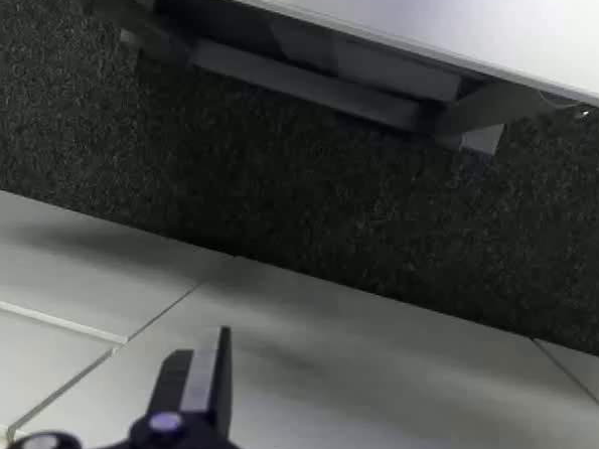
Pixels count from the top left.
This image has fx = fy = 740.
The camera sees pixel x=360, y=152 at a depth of 114.6 cm.
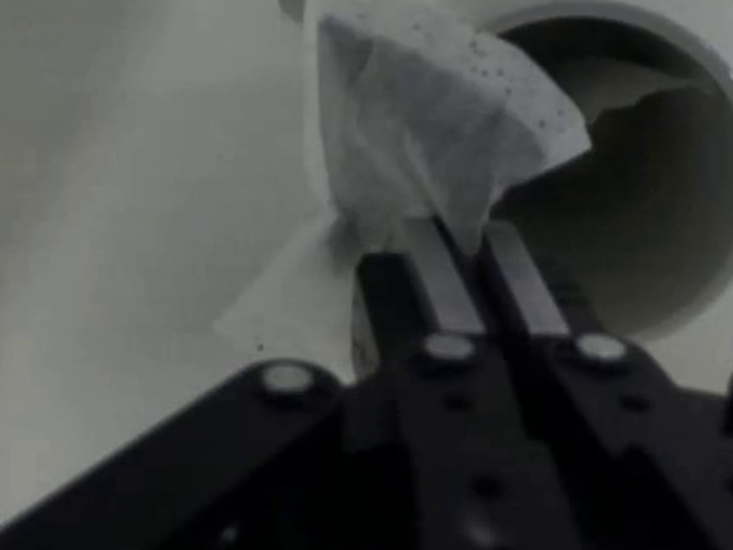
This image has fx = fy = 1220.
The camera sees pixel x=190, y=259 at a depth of 36.9 cm.
